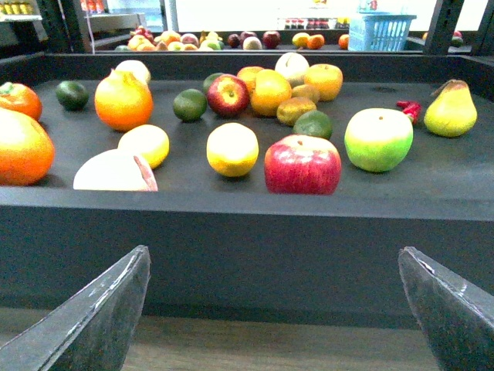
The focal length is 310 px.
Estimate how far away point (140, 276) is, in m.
0.09
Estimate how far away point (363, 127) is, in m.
0.39
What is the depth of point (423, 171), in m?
0.41
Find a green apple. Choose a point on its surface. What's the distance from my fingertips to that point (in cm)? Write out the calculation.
Where the fingertips would meet: pixel (271, 258), depth ≈ 10.0 cm
Green apple: pixel (378, 138), depth ≈ 38.1 cm
Forward = object depth - fingertip depth = 38.1 - 10.0 = 28.1 cm
Right of the fingertips ≈ 15.6 cm
Down from the fingertips ≈ -8.5 cm
Straight-line distance = sqrt(forward^2 + right^2 + down^2) = sqrt(28.1^2 + 15.6^2 + (-8.5)^2) = 33.2 cm
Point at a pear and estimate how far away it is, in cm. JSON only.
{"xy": [451, 110], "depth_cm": 49.8}
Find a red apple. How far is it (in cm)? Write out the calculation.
Pixel: (301, 164)
Edge pixels: (264, 163), (341, 165)
Apparent size = sqrt((341 - 264)^2 + (165 - 163)^2) = 77 px
Actual size ≈ 8.1 cm
Distance = focal length * actual size / apparent size = 310 * 8.1 / 77 = 32.6 cm
